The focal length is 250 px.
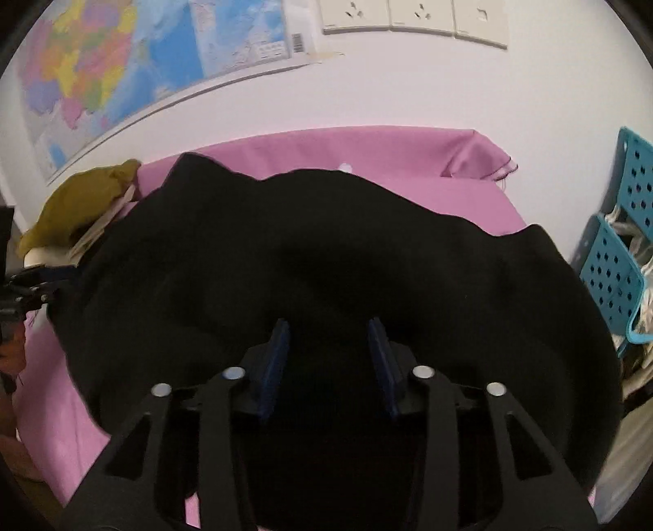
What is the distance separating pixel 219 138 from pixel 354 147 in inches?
8.29

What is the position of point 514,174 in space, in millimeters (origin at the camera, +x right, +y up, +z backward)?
(307, 153, -316)

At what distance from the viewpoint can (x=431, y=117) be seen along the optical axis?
0.28 m

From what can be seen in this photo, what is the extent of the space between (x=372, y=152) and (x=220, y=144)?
232mm

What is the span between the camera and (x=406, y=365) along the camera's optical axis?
0.278 ft

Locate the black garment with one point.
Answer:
(326,253)

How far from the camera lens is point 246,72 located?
0.26 metres

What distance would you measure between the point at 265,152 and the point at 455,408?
371 mm

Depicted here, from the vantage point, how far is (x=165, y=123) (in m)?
0.31

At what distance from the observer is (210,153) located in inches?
13.52

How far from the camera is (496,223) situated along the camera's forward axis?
192mm

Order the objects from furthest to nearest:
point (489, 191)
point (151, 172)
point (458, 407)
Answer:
point (151, 172), point (489, 191), point (458, 407)

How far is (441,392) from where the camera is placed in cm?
6.6

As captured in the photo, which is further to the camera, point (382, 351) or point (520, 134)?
point (520, 134)

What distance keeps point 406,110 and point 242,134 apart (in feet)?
0.79

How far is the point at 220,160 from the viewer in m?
0.35

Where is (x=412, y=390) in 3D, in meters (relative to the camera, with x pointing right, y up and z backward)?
(0.028, -0.041, -0.073)

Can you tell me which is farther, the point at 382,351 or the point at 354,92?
the point at 354,92
